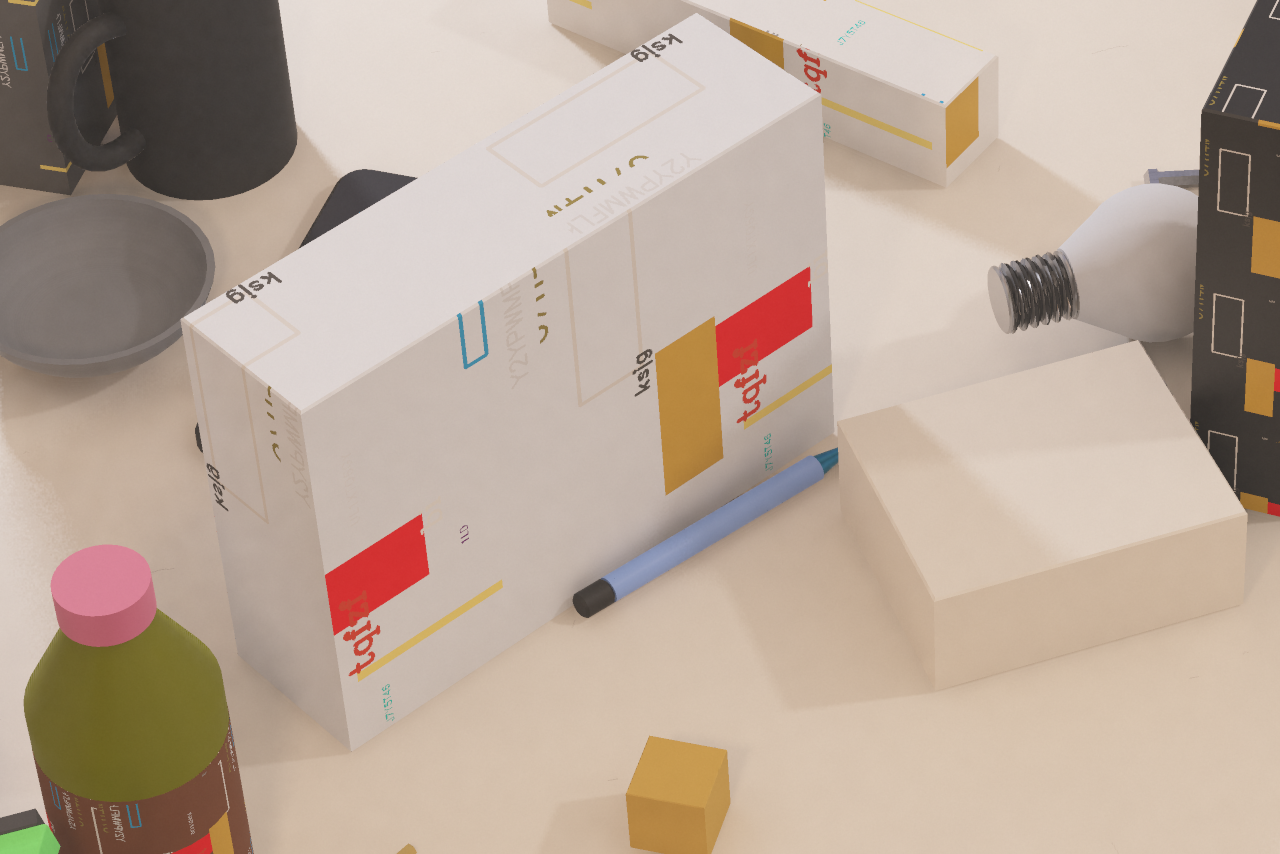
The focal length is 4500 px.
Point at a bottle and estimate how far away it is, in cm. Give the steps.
Position in the image: (131, 721)
Edges: (27, 725), (224, 690)
Span in the image = √((224 - 27)² + (725 - 690)²) = 200 px
Actual span ≈ 6.0 cm
Distance = focal length · actual span / span in the image = 4500 · 6.0 / 200 = 135.0 cm
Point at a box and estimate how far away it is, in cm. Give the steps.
Position in the image: (516, 375)
Edges: (222, 561), (825, 203)
Span in the image = √((825 - 222)² + (561 - 203)²) = 701 px
Actual span ≈ 23.6 cm
Distance = focal length · actual span / span in the image = 4500 · 23.6 / 701 = 151.5 cm
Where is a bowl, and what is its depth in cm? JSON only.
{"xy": [98, 283], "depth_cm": 167.4}
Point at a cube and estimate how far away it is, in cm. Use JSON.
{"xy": [678, 797], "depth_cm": 144.2}
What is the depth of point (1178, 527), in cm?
149.2
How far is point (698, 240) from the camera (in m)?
1.487
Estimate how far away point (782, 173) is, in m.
1.499
